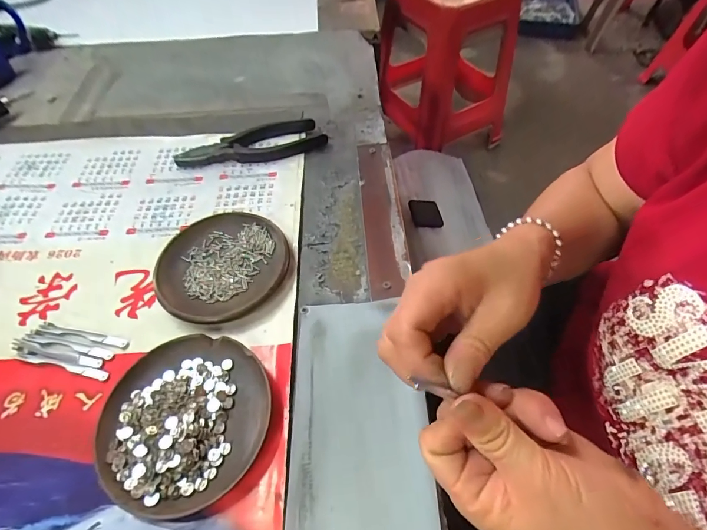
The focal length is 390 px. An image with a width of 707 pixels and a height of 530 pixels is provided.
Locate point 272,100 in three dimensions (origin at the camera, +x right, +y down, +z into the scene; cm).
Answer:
(-10.4, -21.0, 50.4)

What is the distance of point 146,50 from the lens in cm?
62.4

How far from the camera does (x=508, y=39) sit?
1.170 m

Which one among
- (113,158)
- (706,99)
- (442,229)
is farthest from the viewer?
(442,229)

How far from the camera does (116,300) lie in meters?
0.347

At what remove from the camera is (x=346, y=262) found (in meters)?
0.360

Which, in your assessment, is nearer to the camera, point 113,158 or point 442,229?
point 113,158

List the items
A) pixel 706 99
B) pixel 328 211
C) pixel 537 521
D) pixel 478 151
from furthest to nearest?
pixel 478 151 > pixel 328 211 > pixel 706 99 > pixel 537 521

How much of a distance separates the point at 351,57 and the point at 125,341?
1.640 ft

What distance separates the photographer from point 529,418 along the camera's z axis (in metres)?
0.203

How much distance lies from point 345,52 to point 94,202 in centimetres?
41.3

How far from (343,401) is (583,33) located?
7.751 feet

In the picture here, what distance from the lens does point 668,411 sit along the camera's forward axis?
23.5 cm

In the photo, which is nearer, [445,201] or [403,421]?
[403,421]

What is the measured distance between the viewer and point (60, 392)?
0.983 feet

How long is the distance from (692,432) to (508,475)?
122 mm

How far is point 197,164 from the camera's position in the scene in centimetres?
44.3

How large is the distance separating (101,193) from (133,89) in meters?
0.219

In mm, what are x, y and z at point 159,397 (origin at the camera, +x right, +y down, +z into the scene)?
(-139, 94, 281)

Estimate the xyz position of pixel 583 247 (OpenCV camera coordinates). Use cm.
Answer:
(19.4, -1.5, 33.2)

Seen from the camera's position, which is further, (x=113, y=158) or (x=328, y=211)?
(x=113, y=158)

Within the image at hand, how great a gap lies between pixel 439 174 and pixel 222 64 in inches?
29.17

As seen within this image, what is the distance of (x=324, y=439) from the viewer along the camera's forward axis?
0.852 feet
